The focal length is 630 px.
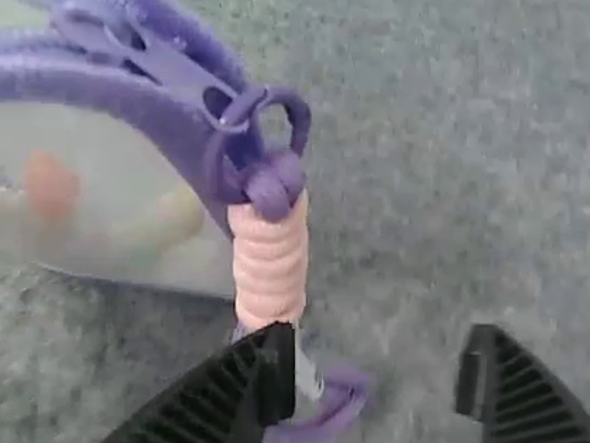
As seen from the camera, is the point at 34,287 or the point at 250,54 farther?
the point at 250,54

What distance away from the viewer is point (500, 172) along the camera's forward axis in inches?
12.60

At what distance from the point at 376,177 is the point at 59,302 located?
15.8 cm

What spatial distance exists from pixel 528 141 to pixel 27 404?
0.872ft

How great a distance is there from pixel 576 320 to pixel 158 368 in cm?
18.2

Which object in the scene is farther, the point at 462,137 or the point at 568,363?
the point at 462,137

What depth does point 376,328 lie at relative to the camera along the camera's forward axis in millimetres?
277

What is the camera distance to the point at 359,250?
0.298 meters

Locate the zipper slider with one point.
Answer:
(136,54)

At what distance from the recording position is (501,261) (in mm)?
293

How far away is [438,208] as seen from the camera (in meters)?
0.310

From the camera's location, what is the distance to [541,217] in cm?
30.5

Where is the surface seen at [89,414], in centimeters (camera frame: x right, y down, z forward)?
(-8.1, 7.6, 26.1)

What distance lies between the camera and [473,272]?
0.290 m

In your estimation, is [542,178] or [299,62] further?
[299,62]

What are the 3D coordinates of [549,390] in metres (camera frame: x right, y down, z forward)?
(0.041, 0.027, 0.100)

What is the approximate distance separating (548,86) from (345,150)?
4.96 inches

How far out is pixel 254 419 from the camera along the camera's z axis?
0.111 m
